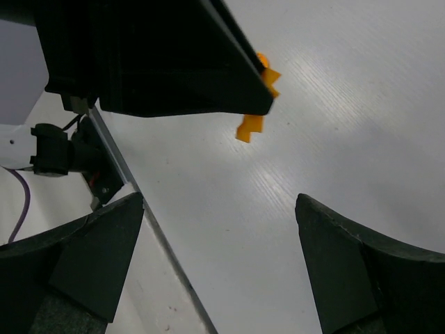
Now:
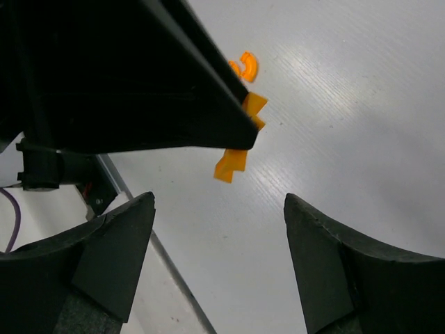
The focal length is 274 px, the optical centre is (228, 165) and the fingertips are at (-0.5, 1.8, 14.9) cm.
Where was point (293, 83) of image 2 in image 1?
[302, 85]
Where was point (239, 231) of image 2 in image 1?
[241, 225]
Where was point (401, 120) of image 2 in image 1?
[404, 126]
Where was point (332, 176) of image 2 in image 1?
[335, 176]
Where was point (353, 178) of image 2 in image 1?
[355, 179]
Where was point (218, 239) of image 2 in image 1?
[220, 231]
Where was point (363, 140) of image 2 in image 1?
[366, 144]
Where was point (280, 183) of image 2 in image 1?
[284, 180]
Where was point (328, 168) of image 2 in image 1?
[331, 169]
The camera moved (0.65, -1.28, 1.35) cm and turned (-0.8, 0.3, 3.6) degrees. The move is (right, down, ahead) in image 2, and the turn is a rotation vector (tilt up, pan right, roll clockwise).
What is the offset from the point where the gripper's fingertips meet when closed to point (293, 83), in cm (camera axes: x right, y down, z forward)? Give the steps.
In image 1: (302, 85)
Lens distortion: small
Without the rotation = (302, 85) rotated by (0.8, -0.3, -3.6) degrees = (295, 76)
Shift in y = 76 − 83 = -7 px, too small to triangulate
Estimated depth ≈ 35.3 cm
Right of the camera = (x − centre x) × depth / focal length = (293 − 228) × 35.3 / 274 = 8.4 cm
Down from the camera = (y − centre y) × depth / focal length = (83 − 165) × 35.3 / 274 = -10.6 cm
From the fingertips = (right, down, depth) − fingertips = (8.4, -10.6, 35.3) − (-0.5, 1.8, 14.9) = (8.9, -12.4, 20.4) cm
Between the fingers? no
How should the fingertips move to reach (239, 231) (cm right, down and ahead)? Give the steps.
In image 1: (241, 225)
Lens distortion: small
Without the rotation = (241, 225) rotated by (0.8, -0.3, -3.6) degrees = (243, 220)
Shift in y = 220 − 231 = -11 px
Pixels from centre = 220 − 165 = 55 px
Depth = (focal length × move down − pixels from centre × move ahead) / shift = (274 × (-1.28) − 55 × 1.35) / (-11) = (-350.72 − 74.25) / (-11) = -424.97 / (-11) = 38.6 cm
Right of the camera = (x − centre x) × depth / focal length = (239 − 228) × 38.6 / 274 = 1.5 cm
Down from the camera = (y − centre y) × depth / focal length = (231 − 165) × 38.6 / 274 = 9.3 cm
From the fingertips = (right, down, depth) − fingertips = (1.5, 9.3, 38.6) − (-0.5, 1.8, 14.9) = (2.0, 7.5, 23.7) cm
Between the fingers? no
